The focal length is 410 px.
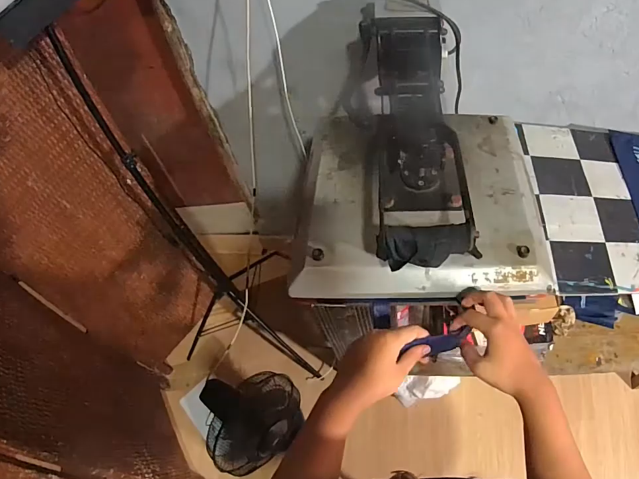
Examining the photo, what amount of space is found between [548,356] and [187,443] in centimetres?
140.7

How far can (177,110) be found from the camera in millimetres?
1309

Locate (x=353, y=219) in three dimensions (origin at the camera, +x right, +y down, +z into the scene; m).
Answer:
(0.051, -0.030, 0.600)

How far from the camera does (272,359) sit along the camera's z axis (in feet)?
5.200

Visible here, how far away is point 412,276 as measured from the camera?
535mm

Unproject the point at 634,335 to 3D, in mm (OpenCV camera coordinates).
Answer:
(1003, 315, 990)

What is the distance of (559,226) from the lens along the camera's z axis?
2.471 feet

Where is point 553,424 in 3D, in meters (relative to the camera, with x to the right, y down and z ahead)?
(0.252, 0.209, 0.361)

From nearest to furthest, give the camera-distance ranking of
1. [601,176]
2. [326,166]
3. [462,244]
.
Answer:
[462,244]
[326,166]
[601,176]

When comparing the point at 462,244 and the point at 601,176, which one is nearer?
the point at 462,244

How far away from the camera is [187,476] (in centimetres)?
121.1

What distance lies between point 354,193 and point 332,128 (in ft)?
0.603

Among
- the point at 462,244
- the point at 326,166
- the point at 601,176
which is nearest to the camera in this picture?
the point at 462,244

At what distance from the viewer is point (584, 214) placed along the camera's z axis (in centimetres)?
75.5

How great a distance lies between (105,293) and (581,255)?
54.18 inches

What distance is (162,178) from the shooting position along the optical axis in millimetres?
1725

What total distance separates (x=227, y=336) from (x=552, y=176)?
1.373 m

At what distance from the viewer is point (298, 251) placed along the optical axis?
1.983 ft

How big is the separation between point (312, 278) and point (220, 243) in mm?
1466

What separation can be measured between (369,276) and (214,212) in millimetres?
1388

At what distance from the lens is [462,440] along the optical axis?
4.147 feet

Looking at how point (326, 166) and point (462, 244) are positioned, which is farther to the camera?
point (326, 166)
